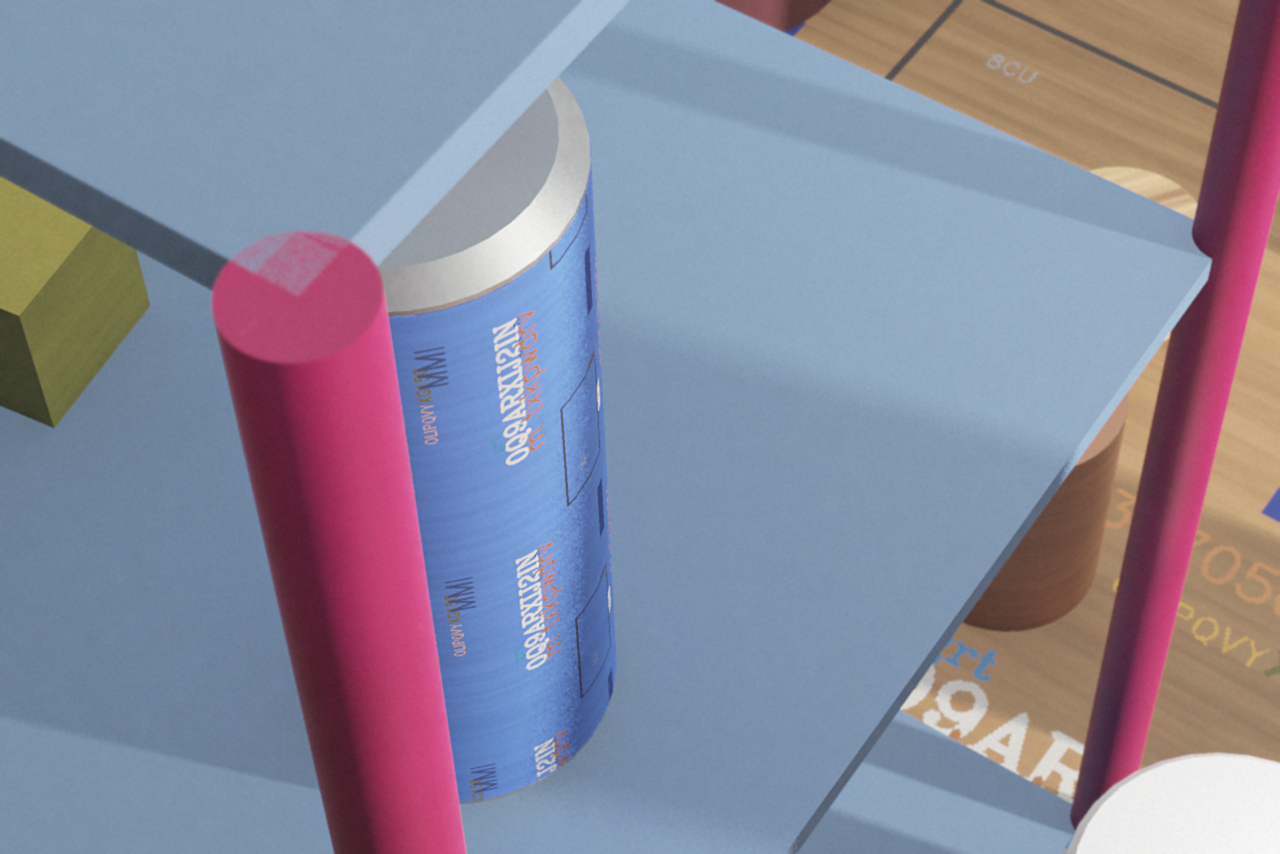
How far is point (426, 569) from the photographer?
15.70 inches

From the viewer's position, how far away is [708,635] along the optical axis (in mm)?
477

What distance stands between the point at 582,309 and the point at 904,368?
144 millimetres

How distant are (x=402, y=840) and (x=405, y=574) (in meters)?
0.045

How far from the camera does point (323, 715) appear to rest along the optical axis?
0.889ft

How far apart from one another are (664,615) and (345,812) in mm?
196

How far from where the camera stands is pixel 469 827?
1.492 ft

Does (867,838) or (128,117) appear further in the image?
(867,838)

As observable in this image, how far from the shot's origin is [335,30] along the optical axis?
0.248 metres

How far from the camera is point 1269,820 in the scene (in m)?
0.601

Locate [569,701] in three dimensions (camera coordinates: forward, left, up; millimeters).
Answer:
(443, 11, -44)

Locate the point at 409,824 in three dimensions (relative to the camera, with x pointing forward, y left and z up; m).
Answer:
(0.287, 0.024, -0.041)

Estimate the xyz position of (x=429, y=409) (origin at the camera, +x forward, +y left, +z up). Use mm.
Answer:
(369, 28, 2)

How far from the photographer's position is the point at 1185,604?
755 millimetres

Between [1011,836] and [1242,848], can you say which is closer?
[1242,848]

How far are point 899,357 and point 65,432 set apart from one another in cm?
15.4

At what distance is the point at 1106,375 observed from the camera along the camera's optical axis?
1.670 feet

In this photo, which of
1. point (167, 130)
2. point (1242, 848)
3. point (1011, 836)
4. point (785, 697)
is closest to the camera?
point (167, 130)

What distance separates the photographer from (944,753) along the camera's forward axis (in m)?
0.721

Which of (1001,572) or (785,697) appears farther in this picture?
(1001,572)

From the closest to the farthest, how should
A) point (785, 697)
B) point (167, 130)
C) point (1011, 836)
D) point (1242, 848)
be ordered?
point (167, 130) < point (785, 697) < point (1242, 848) < point (1011, 836)

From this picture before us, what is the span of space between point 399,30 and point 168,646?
0.814 feet

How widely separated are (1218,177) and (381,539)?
0.974ft
